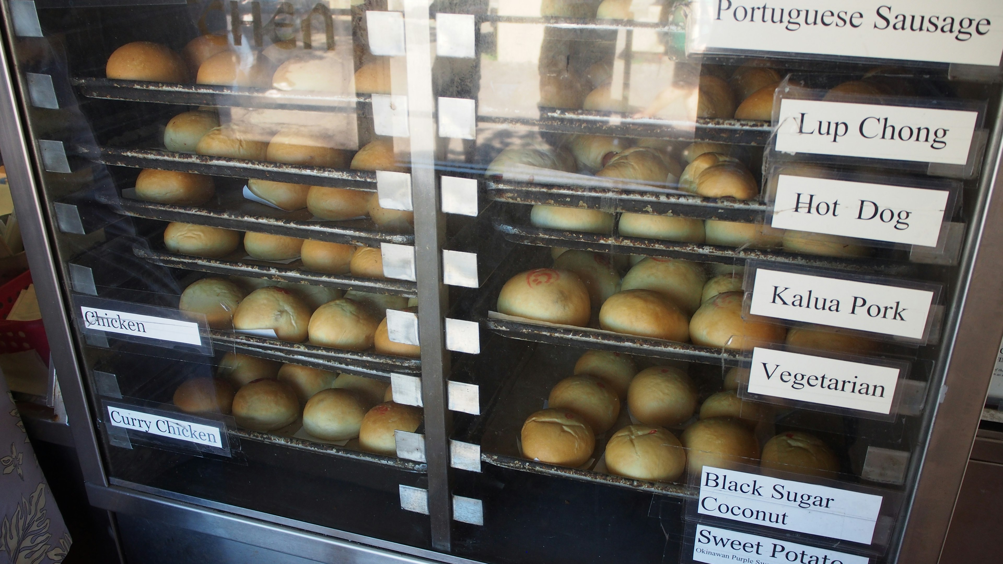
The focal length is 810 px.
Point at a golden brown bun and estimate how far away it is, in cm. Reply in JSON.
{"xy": [644, 316], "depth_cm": 93.5}
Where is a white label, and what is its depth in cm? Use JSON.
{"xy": [875, 130], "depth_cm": 72.9}
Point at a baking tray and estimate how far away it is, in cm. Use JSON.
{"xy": [221, 95], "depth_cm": 92.2}
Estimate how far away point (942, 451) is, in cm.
78.7
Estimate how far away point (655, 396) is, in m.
0.995
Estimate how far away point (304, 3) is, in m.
0.952
